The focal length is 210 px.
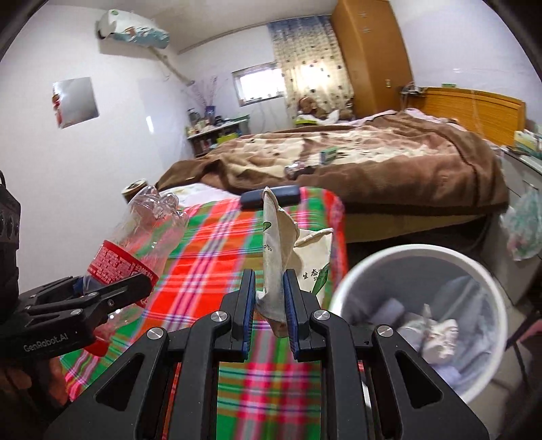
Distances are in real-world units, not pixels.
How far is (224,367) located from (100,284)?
0.15m

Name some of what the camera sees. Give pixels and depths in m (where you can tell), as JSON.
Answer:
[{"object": "dark blue case", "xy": [288, 195], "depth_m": 0.461}, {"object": "crumpled paper cup", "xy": [288, 247], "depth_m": 0.128}, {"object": "white trash bin", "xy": [420, 257], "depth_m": 0.242}, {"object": "brown blanket", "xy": [373, 159]}]

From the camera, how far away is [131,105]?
1.39m

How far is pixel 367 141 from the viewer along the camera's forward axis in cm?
106.5

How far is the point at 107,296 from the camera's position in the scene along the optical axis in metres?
0.10

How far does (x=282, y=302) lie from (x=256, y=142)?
5.305ft

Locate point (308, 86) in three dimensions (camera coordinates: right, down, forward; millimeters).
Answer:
(562, -1805, 2250)

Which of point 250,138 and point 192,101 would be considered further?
point 192,101

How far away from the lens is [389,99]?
5.027ft

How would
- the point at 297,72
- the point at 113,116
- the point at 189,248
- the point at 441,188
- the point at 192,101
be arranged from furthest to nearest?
the point at 192,101 > the point at 297,72 > the point at 113,116 > the point at 441,188 > the point at 189,248

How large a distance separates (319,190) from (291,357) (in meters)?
0.42

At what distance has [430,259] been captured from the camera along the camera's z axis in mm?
233

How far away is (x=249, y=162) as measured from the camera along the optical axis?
108.9cm

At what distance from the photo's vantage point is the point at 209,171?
3.331 feet

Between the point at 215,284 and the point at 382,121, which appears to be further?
the point at 382,121

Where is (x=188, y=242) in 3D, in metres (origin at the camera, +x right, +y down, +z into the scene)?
(-0.165, 0.039, 0.423)

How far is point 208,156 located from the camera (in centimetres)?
114.6

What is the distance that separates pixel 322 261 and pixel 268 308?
47 mm
